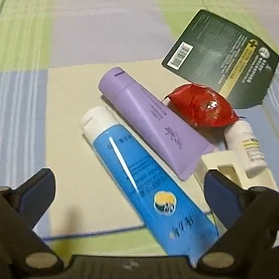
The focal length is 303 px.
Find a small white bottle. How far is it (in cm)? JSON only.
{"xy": [250, 147], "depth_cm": 23.2}
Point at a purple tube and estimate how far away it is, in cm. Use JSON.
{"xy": [152, 121], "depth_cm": 25.0}
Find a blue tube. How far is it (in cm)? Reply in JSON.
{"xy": [136, 167], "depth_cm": 21.9}
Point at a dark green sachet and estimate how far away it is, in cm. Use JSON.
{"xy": [221, 57], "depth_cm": 31.4}
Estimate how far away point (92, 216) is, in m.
0.21
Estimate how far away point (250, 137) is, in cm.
23.8
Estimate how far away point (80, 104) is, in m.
0.28
